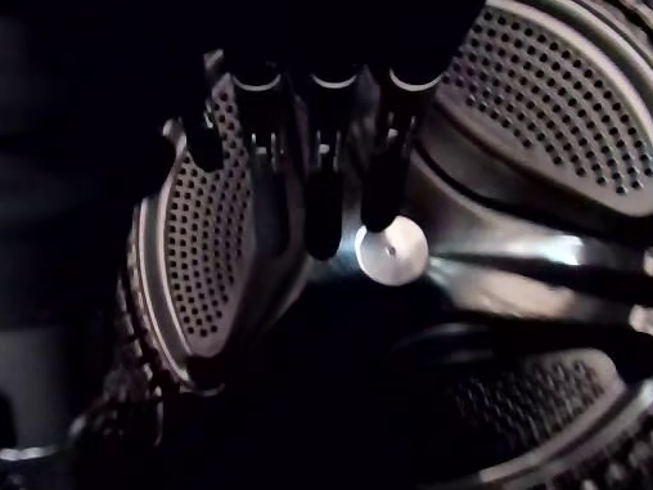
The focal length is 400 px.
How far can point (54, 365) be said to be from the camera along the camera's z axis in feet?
0.40

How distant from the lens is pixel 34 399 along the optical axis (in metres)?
0.13

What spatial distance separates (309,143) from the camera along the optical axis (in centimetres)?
14.1

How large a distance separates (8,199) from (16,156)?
0.01 metres

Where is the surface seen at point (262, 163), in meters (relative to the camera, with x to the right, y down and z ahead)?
(-0.024, -0.031, 0.153)

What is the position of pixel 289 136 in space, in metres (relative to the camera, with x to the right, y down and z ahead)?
(-0.014, -0.041, 0.152)

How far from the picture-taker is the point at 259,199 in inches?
7.23

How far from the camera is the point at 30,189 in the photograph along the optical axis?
8.7cm

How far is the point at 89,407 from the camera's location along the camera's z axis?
0.14 meters

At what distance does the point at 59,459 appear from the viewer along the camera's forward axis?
0.440ft

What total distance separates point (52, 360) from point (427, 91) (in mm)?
132

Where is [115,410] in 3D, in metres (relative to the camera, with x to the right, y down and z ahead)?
(-0.076, 0.060, 0.143)

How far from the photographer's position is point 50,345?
0.12 metres

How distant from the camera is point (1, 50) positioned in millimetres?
66

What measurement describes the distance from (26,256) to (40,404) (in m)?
0.06
